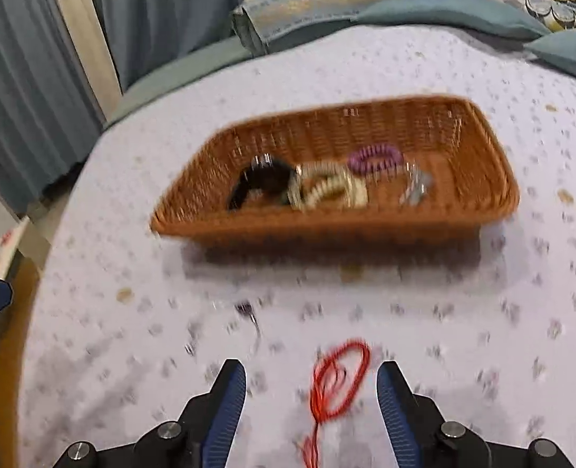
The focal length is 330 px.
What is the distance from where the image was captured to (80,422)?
189mm

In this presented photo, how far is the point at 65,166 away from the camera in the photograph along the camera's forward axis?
6.243 feet

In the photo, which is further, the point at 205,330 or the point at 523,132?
the point at 523,132

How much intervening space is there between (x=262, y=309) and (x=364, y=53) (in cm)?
70.3

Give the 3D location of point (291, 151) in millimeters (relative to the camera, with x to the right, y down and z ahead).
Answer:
(3, -94, 360)

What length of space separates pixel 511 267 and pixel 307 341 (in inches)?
6.19

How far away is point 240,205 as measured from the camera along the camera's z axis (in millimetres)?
295

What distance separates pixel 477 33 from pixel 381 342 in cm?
80.1

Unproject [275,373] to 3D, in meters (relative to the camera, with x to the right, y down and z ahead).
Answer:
(-0.009, 0.088, 0.190)

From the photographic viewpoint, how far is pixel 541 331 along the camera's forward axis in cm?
14.9

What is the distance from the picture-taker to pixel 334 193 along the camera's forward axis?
0.275 metres

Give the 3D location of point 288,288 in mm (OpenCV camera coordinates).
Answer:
(0, 41, 242)

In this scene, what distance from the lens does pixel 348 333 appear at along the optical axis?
0.200m

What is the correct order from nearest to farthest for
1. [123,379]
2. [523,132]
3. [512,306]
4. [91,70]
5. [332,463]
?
[332,463] < [512,306] < [123,379] < [523,132] < [91,70]

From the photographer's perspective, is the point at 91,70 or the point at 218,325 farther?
the point at 91,70

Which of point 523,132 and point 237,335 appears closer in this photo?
point 237,335

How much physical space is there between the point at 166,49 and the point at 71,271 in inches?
82.16

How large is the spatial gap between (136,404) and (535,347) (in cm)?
27.5

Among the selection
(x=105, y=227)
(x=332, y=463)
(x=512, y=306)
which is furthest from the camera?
(x=105, y=227)

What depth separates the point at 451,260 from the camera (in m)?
0.216

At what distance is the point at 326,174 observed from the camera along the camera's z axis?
0.874 ft

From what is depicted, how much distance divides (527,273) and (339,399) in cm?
15.9

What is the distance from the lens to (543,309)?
159 millimetres
